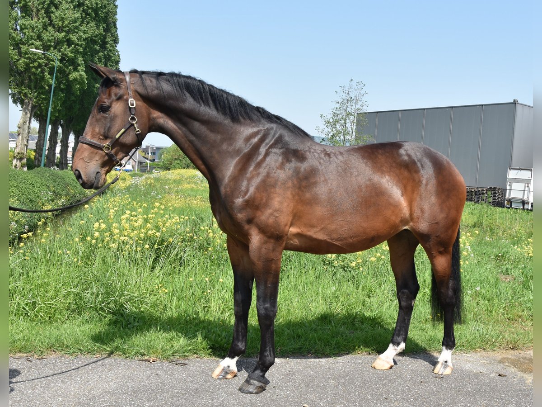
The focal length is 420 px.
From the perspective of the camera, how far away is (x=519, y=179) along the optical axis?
26.6 m

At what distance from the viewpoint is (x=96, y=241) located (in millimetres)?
5996

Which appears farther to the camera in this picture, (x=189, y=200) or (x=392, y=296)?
(x=189, y=200)

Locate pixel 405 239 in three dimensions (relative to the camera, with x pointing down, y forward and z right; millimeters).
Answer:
(390, 4559, 1459)

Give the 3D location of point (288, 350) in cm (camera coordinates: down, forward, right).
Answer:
(151, 430, 18)

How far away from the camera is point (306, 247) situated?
12.6 feet

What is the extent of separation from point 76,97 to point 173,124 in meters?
31.5

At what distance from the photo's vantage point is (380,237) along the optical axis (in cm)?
401

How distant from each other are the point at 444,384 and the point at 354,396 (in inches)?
36.8

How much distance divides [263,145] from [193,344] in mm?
2072

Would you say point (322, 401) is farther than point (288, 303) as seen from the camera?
No

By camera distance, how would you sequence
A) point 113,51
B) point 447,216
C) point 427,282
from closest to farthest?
point 447,216, point 427,282, point 113,51

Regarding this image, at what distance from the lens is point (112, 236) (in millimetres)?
6055

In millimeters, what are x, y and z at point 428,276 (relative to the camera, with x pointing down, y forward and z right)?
(1161, 6727, 2522)

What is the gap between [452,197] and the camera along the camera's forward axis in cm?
419

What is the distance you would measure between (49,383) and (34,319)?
133 centimetres

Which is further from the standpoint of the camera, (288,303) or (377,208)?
(288,303)

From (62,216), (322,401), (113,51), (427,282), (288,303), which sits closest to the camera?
(322,401)

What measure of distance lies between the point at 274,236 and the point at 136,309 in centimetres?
214

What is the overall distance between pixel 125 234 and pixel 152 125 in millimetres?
2905

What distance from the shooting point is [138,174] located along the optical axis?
42125mm

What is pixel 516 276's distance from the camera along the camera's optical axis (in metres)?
6.98

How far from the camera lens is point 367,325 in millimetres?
5035
